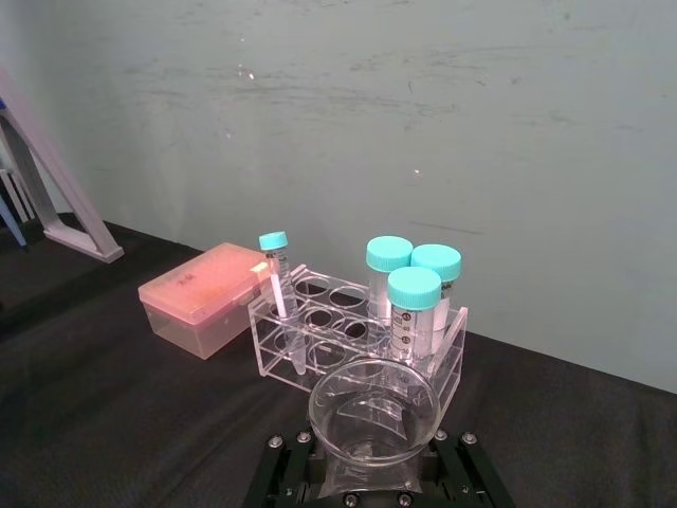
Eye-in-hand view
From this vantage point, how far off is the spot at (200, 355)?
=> Maybe 38.1 cm.
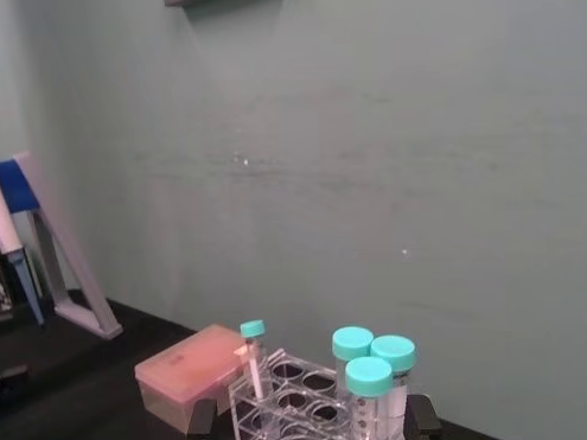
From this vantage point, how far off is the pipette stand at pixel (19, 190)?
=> Maybe 60.2 cm.
